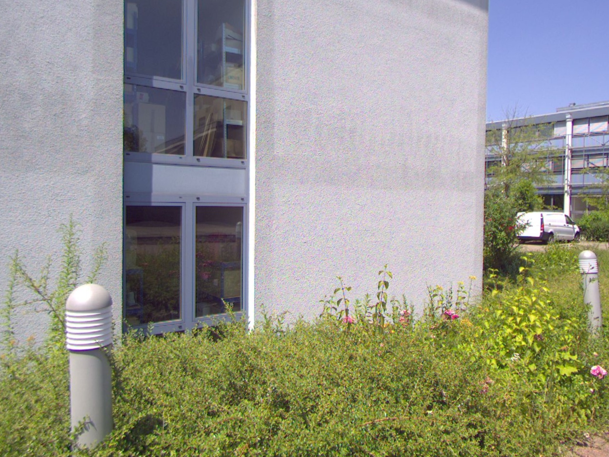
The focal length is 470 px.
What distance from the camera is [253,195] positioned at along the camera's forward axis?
23.2 feet

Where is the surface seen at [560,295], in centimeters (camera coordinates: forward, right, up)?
(592, 317, -79)

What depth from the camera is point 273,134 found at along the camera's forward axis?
23.5ft

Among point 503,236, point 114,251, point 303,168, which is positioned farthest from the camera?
point 503,236

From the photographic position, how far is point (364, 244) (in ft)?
27.6

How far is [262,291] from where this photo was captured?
7.26 m

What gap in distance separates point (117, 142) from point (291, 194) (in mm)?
2681

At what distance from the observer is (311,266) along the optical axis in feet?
25.5

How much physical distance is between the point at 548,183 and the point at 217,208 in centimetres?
4330

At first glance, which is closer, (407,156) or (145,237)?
(407,156)

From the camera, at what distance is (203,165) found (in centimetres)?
674

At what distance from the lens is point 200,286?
9293 millimetres

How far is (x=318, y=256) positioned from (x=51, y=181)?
4.05 metres

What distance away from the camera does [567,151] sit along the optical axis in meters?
42.4

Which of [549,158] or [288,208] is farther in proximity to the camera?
[549,158]

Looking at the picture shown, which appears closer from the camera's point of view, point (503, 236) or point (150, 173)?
point (150, 173)

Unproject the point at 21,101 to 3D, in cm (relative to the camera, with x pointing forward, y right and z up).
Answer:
(524, -316, 136)

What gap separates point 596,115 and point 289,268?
42.9m

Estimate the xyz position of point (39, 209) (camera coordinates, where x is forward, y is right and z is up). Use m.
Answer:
(5.42, -3.05, 0.21)

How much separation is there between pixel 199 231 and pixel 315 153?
105 inches

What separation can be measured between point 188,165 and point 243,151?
0.90m

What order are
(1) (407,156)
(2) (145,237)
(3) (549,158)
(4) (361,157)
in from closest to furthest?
(4) (361,157)
(1) (407,156)
(2) (145,237)
(3) (549,158)

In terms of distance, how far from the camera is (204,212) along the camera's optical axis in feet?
28.2
